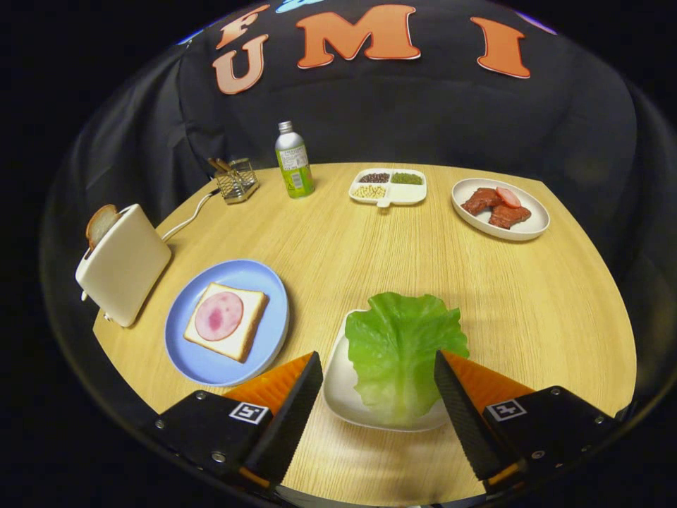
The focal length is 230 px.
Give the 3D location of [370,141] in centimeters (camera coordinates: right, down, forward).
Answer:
(8.5, -40.8, 64.7)

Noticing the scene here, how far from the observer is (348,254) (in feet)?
1.16

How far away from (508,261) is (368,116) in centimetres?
60.0

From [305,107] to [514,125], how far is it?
0.65 m

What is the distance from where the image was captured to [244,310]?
0.27m

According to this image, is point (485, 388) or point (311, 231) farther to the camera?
point (311, 231)

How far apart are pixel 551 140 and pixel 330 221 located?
2.342 ft

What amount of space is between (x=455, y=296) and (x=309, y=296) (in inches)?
7.46

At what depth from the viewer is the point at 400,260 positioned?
325mm

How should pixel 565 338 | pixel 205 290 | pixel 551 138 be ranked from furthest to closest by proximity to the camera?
pixel 551 138 → pixel 205 290 → pixel 565 338

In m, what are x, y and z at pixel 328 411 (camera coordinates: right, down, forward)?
(-0.019, 0.179, 0.181)

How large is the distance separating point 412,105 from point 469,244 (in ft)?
1.65

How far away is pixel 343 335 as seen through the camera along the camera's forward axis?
239 mm

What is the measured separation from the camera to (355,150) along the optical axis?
2.276ft

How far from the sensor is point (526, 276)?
253mm

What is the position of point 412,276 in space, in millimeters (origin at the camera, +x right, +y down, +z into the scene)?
(98, 35, 298)

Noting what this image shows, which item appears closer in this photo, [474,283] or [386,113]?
[474,283]

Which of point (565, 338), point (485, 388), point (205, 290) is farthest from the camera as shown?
point (205, 290)

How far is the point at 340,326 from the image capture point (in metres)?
0.26

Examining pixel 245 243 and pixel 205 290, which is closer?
pixel 205 290

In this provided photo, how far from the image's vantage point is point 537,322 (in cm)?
19.7

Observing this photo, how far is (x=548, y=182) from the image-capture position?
48.5 cm

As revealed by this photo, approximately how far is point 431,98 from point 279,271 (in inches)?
24.99
